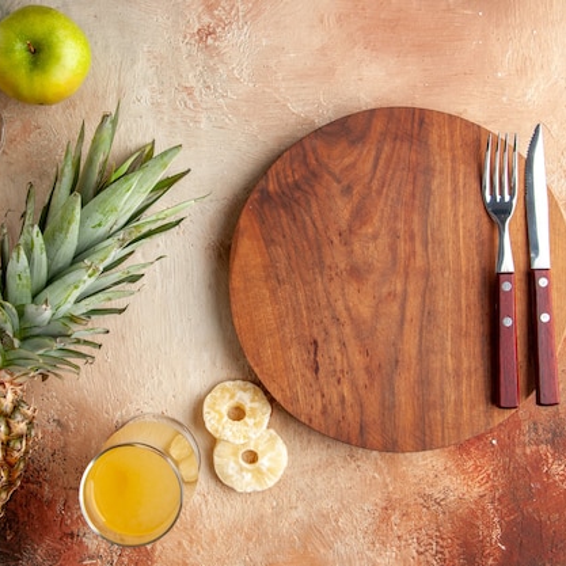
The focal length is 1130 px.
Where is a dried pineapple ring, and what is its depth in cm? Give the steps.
Position in the image: (251, 462)
Edge pixels: (216, 470), (288, 454)
Apparent size = sqrt((288 - 216)^2 + (470 - 454)^2) = 74 px
True size ≈ 5.6 cm
Depth = focal length * true size / apparent size = 1130 * 5.6 / 74 = 85.5 cm
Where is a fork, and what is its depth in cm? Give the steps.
Position in the image: (505, 262)
Edge pixels: (497, 137), (508, 406)
Apparent size = sqrt((508 - 497)^2 + (406 - 137)^2) = 269 px
True size ≈ 20.0 cm
Depth = focal length * true size / apparent size = 1130 * 20.0 / 269 = 84.0 cm
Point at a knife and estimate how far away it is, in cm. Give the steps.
Position in the image: (542, 268)
Edge pixels: (534, 129), (547, 403)
Apparent size = sqrt((547 - 534)^2 + (403 - 129)^2) = 274 px
True size ≈ 20.4 cm
Depth = focal length * true size / apparent size = 1130 * 20.4 / 274 = 84.1 cm
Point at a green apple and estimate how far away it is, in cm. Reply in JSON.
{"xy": [38, 54], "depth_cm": 83.1}
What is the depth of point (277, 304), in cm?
85.9
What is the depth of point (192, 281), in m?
0.883
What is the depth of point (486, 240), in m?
0.856
